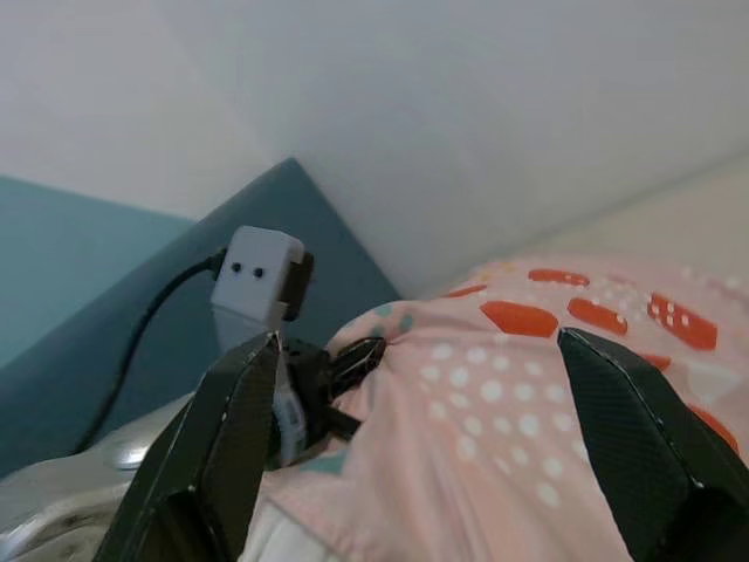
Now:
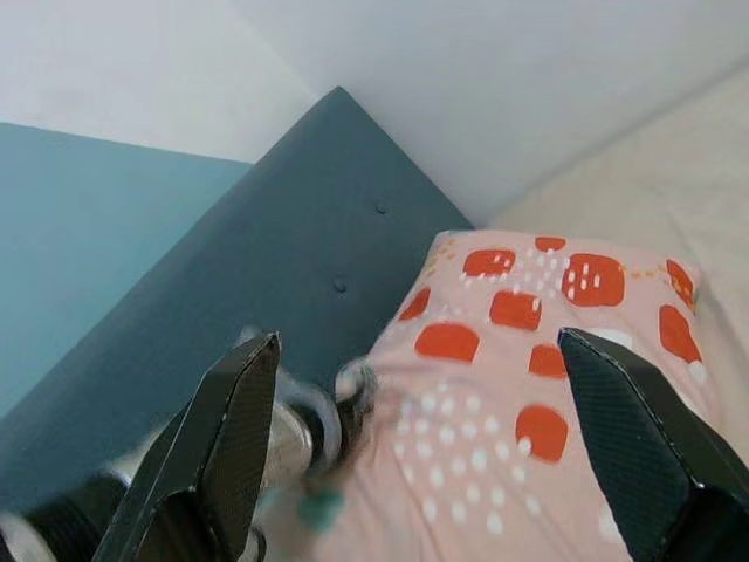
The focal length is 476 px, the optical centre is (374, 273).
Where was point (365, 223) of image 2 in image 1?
hidden
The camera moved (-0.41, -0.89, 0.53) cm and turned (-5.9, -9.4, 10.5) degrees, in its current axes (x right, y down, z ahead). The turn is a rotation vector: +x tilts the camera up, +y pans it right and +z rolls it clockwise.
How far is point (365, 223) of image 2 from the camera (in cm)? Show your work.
Match in image 1: hidden, so can't triangulate
Depth by eye ≈ 83.2 cm
